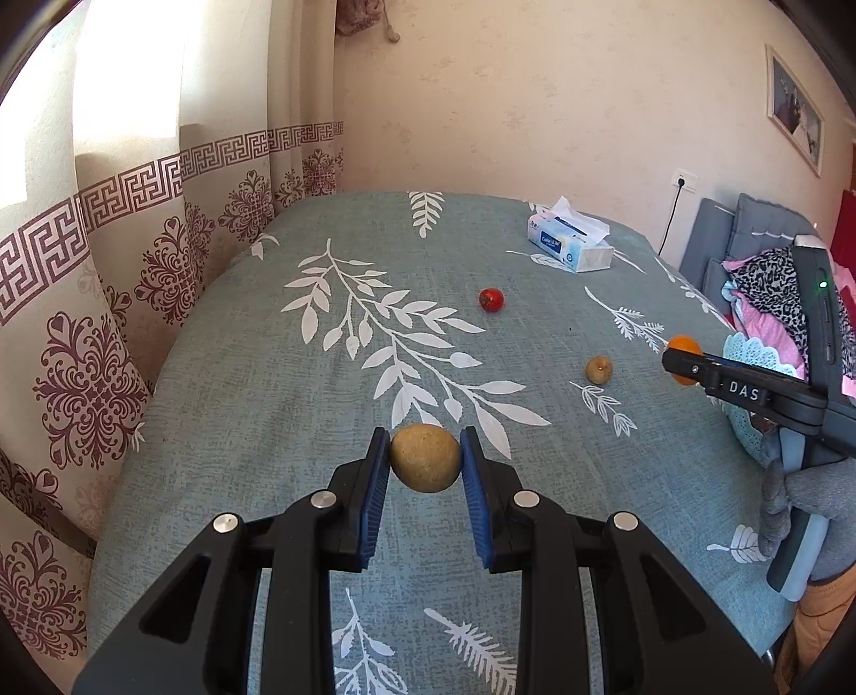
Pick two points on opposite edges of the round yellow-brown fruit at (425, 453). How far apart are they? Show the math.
Physical span ≈ 2.6 cm
Endpoints: (422, 493), (428, 423)
Span in pixels = sqrt((428 - 422)^2 + (493 - 423)^2) = 70 px
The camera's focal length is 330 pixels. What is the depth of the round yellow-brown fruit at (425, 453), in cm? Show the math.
Depth = focal length * physical span / span in pixels = 330 * 2.6 / 70 = 12.3 cm
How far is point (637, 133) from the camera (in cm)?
93.2
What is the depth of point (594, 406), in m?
0.27
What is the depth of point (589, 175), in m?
1.08
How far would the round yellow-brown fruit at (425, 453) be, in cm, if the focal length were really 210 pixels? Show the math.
Depth = focal length * physical span / span in pixels = 210 * 2.6 / 70 = 7.8 cm
